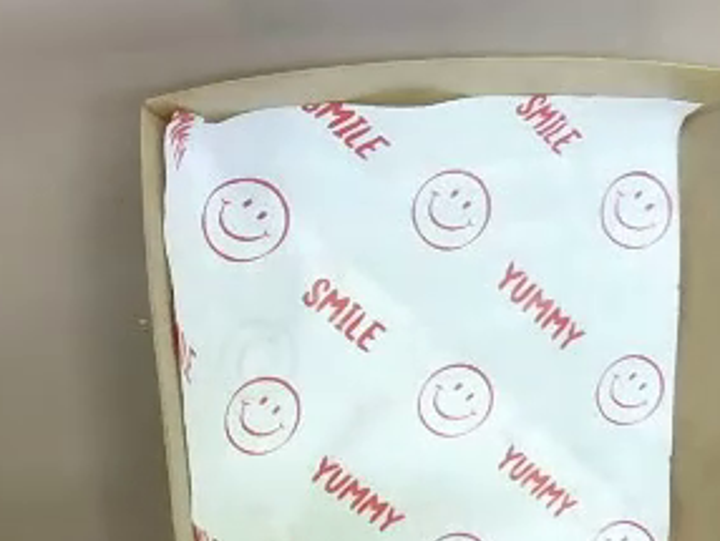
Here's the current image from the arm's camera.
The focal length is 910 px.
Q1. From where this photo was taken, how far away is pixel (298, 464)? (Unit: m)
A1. In this image, the depth of pixel (298, 464) is roughly 0.205 meters.

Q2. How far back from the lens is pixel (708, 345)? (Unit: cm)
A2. The distance between the lens and pixel (708, 345) is 20.8 centimeters.

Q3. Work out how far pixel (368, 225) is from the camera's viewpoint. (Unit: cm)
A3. Along the camera's viewing axis, pixel (368, 225) is 19.6 centimeters out.

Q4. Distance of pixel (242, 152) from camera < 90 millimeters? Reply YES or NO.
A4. NO

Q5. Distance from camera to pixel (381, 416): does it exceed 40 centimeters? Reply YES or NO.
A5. NO

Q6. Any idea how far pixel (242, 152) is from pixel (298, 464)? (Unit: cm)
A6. Pixel (242, 152) and pixel (298, 464) are 7.3 centimeters apart.

